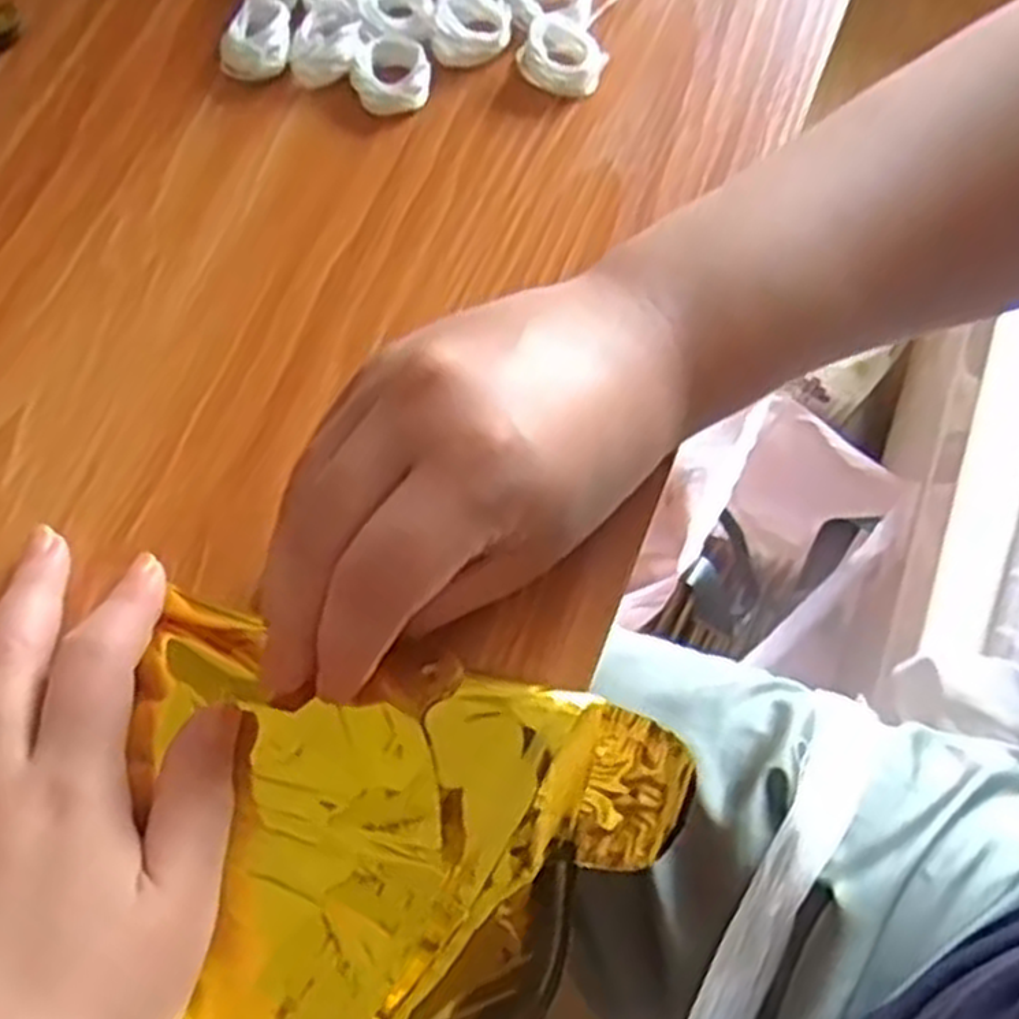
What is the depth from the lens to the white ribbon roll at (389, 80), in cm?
37.8
